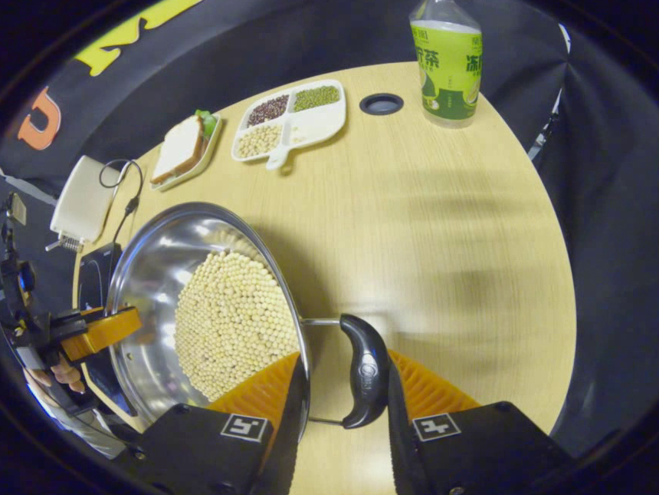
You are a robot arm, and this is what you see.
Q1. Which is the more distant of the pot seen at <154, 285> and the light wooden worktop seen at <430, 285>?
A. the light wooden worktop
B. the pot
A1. B.

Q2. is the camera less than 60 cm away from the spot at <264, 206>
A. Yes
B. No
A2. A.

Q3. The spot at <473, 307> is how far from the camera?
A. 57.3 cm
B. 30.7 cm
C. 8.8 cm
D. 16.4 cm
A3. D.

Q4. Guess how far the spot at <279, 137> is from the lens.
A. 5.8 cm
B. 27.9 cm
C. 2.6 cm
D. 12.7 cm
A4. B.

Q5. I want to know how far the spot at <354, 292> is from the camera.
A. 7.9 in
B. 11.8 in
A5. A.

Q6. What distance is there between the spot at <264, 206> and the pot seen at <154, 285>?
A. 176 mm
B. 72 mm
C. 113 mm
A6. A.

